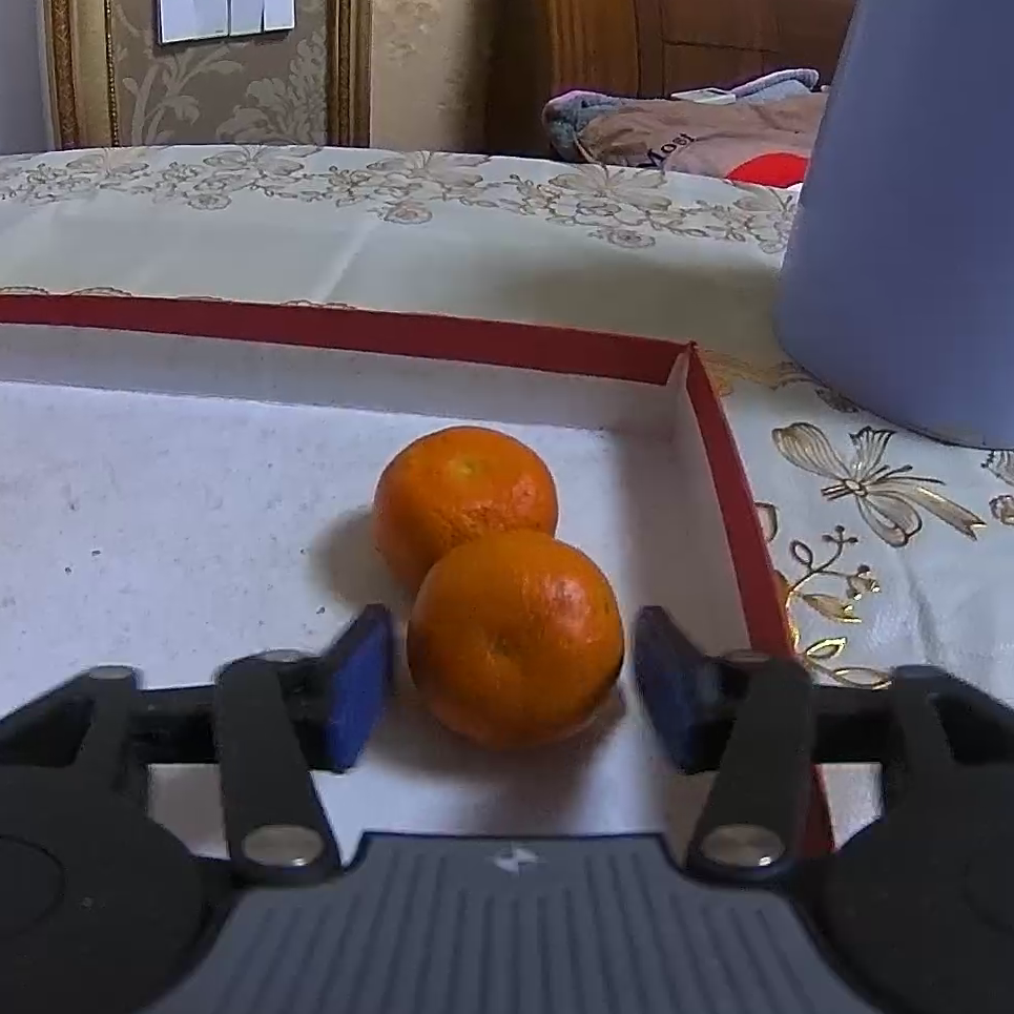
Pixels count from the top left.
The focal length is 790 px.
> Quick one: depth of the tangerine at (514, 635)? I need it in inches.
About 4.9 in from the camera.
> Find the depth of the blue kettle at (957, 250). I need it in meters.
That's 0.246 m.
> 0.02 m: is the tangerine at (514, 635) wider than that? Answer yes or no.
yes
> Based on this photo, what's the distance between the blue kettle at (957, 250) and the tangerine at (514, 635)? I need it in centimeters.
The distance is about 22.4 cm.
